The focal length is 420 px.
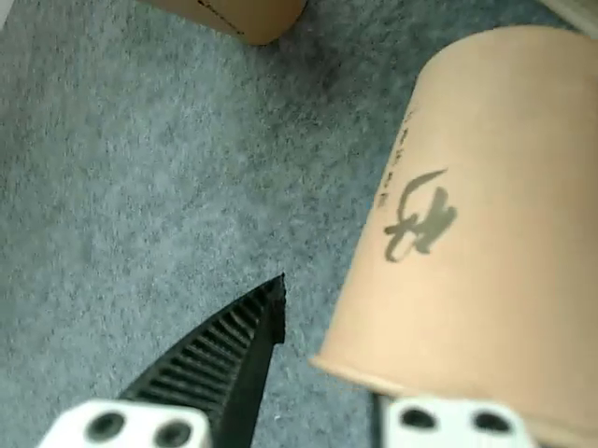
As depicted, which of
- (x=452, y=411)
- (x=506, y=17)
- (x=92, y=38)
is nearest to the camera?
(x=452, y=411)

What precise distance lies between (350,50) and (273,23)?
0.134ft

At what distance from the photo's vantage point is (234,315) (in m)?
0.11

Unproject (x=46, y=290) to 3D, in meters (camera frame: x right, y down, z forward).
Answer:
(-0.195, 0.055, 0.331)

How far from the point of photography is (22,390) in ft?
1.16

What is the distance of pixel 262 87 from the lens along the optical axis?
0.21 meters

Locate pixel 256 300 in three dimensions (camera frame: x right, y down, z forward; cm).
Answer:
(-1.1, 2.3, 12.0)

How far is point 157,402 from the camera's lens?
8.2cm

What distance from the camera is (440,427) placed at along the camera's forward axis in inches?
2.74

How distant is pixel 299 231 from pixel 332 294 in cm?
3.3

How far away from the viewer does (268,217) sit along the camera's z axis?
0.670ft

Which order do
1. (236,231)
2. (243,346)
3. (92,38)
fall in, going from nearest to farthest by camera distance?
(243,346)
(236,231)
(92,38)

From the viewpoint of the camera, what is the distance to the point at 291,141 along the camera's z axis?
19.7 centimetres

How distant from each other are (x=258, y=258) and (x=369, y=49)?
0.11 meters

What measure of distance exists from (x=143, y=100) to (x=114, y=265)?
0.11 m

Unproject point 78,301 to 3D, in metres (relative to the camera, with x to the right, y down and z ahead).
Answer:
(-0.155, 0.058, 0.302)

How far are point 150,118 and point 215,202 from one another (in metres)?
0.08

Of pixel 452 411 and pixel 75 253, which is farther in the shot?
pixel 75 253

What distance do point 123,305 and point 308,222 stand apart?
151mm

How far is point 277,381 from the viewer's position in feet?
0.65

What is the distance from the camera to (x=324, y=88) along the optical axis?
0.19 meters

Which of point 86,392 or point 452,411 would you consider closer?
point 452,411
